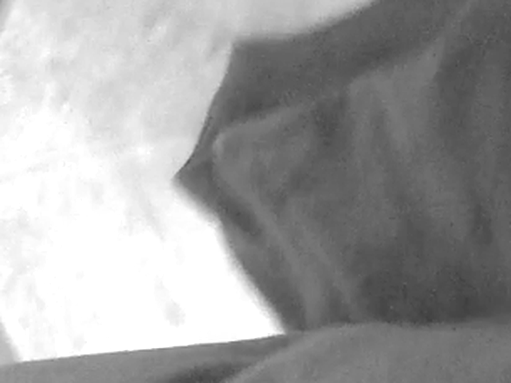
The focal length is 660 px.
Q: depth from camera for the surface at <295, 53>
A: From the viewpoint of this photo, the surface at <295, 53> is 26.4 cm away.
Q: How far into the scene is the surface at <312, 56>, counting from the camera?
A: From the lens, the surface at <312, 56> is about 25.7 cm away.
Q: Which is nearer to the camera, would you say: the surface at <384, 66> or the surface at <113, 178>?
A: Looking at the surface at <384, 66> and the surface at <113, 178>, what sits nearer the lens is the surface at <384, 66>.
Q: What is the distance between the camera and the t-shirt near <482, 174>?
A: From the lens, the t-shirt near <482, 174> is about 21.0 cm away.
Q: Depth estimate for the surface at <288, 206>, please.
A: The camera is separated from the surface at <288, 206> by 28.3 cm.
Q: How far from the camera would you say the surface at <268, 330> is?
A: The distance from the camera to the surface at <268, 330> comes out to 33.7 cm.
